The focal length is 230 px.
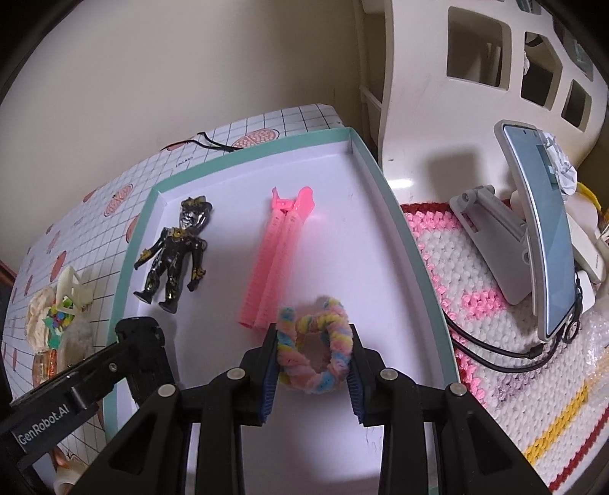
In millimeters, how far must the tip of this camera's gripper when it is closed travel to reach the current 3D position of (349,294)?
39

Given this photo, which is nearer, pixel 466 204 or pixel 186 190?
pixel 466 204

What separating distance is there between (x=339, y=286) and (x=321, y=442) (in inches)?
3.96

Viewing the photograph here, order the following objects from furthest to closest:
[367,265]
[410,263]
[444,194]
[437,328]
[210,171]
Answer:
[210,171]
[444,194]
[367,265]
[410,263]
[437,328]

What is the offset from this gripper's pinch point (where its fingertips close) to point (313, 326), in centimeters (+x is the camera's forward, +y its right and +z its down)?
(-1.2, 0.2, -0.7)

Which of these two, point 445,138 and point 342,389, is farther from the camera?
point 445,138

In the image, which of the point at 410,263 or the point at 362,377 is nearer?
the point at 362,377

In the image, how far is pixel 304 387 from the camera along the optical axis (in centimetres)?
9.7

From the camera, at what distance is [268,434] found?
0.373 ft

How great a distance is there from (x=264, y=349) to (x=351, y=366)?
0.125ft

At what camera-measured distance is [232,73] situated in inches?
11.86

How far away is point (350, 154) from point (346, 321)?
0.183m

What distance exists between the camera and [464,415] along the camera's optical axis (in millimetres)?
52

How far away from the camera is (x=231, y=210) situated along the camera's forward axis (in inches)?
8.11

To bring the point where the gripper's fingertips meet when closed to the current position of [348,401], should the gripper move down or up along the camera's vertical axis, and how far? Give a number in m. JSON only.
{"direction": "down", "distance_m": 0.040}

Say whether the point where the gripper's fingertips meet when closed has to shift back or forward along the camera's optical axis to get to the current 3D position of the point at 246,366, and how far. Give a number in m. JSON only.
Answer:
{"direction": "back", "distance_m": 0.042}

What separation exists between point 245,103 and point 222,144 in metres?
0.166

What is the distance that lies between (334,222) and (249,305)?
0.092 metres

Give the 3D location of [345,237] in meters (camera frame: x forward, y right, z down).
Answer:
(0.172, 0.028, -0.023)

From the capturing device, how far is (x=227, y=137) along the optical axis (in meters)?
0.305

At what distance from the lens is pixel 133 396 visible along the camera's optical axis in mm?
98

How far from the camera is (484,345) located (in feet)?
0.395

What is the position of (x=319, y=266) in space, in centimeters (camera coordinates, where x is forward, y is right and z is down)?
(16.4, 0.8, -0.2)

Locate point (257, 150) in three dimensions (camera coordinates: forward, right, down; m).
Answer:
(0.214, -0.052, -0.121)

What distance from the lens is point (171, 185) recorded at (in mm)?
224

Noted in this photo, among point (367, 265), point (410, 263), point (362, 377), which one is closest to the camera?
point (362, 377)

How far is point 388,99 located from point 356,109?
0.326 meters
